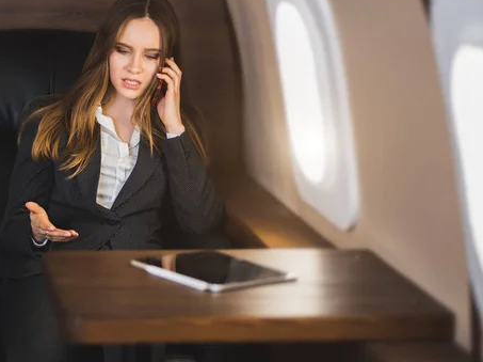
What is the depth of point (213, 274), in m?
2.10
